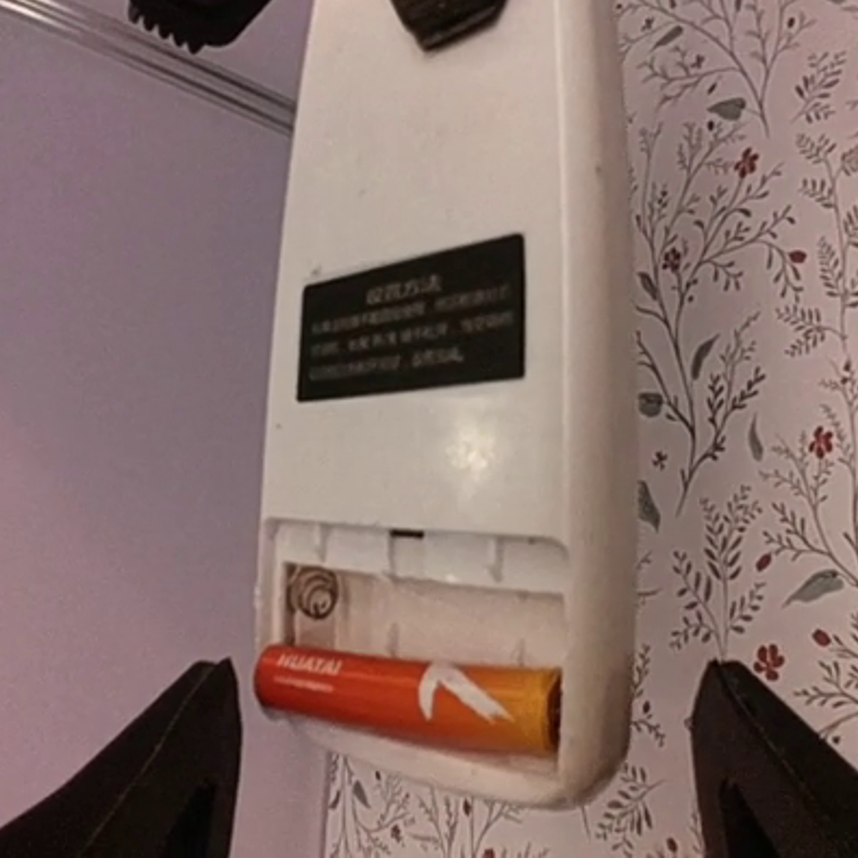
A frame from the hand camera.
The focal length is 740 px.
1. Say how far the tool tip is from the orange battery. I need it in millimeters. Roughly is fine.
16
